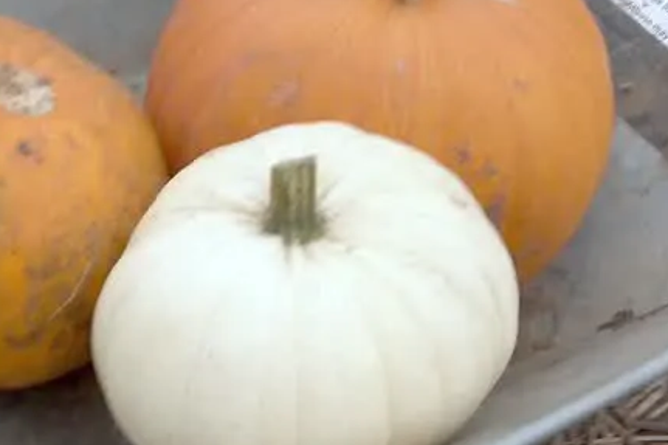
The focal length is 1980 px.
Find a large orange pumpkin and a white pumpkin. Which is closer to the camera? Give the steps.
Large orange pumpkin: at (400, 50), depth: about 121.3 cm
White pumpkin: at (306, 313), depth: about 109.3 cm
Comparison: 109.3 < 121.3
Closer to the camera: white pumpkin
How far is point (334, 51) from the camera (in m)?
1.220
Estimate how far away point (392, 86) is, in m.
1.217
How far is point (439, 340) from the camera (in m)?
1.103
